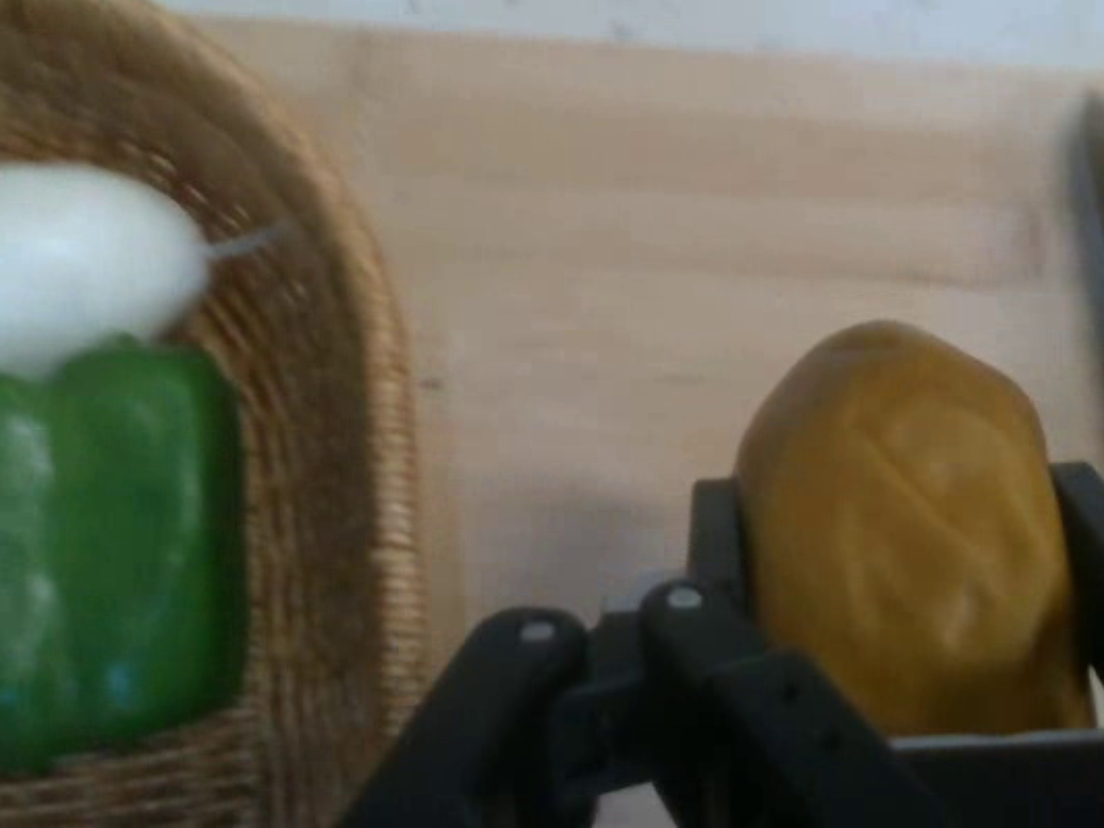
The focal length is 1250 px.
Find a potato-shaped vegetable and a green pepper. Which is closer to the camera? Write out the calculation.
Potato-shaped vegetable: pixel (909, 530), depth: about 15.5 cm
Green pepper: pixel (106, 559), depth: about 24.4 cm
Compare the depths: 15.5 < 24.4
Closer to the camera: potato-shaped vegetable
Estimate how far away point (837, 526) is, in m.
0.16
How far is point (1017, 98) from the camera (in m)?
0.37
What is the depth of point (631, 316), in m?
0.34
